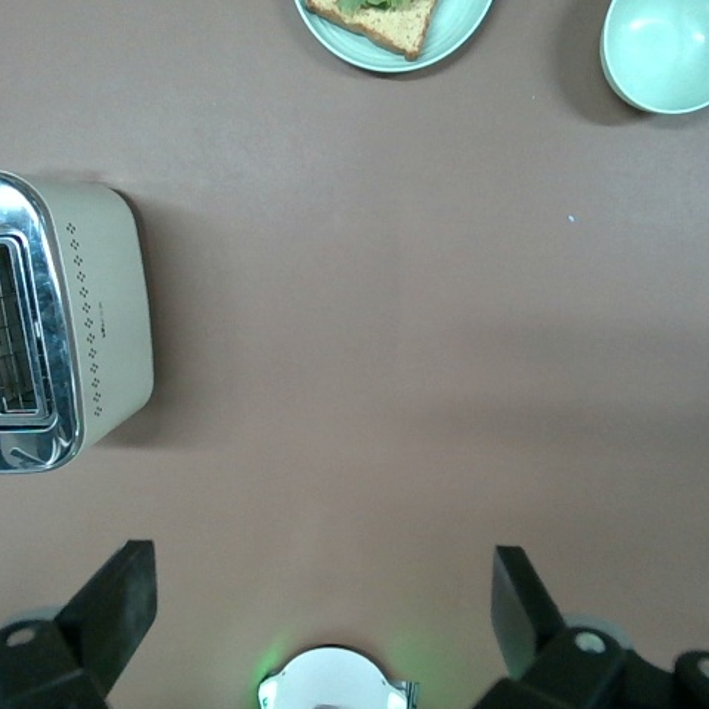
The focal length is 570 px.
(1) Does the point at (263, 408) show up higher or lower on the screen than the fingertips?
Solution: In the image, the point at (263, 408) appears higher than the fingertips.
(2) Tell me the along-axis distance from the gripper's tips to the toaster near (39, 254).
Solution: About 28.6 centimeters.
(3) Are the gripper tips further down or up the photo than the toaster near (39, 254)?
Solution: The gripper tips are further down in the photo.
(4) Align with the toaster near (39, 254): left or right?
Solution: The answer is left.
